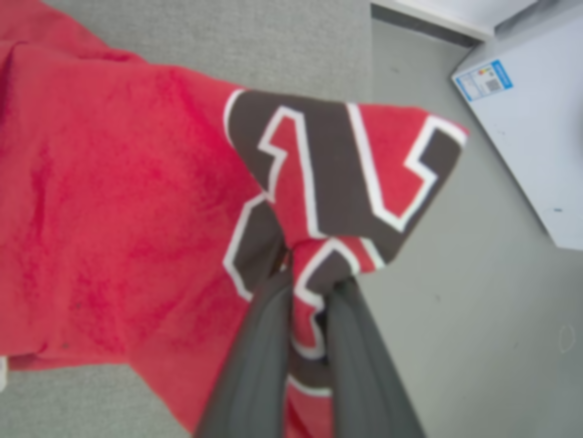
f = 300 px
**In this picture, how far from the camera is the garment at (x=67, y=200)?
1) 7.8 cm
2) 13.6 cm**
2

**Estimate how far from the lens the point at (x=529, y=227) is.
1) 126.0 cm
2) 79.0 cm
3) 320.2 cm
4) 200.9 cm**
2

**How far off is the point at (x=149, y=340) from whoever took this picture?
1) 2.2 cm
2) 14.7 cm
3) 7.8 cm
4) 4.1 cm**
2

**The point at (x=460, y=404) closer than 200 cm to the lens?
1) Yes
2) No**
1

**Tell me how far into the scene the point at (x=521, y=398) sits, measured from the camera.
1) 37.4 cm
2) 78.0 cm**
2

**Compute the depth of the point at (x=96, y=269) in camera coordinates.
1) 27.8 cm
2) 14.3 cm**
2

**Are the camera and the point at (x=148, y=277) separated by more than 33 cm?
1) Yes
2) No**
2

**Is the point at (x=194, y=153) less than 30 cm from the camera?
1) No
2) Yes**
2

